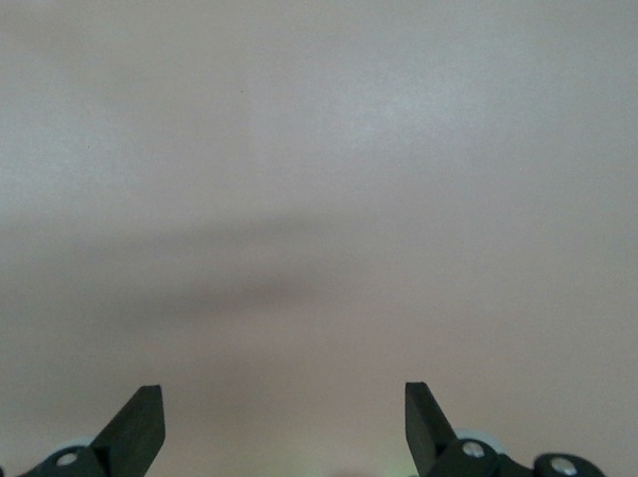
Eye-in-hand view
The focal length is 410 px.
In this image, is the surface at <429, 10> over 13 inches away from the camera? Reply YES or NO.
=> YES.
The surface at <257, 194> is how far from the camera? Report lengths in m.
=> 0.626 meters.
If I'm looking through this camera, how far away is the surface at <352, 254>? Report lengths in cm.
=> 63.6 centimeters.
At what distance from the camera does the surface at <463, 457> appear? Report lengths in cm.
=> 10.3 centimeters.
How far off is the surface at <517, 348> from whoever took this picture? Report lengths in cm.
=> 65.2 centimeters.
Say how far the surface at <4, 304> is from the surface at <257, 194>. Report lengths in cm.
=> 47.6 centimeters.
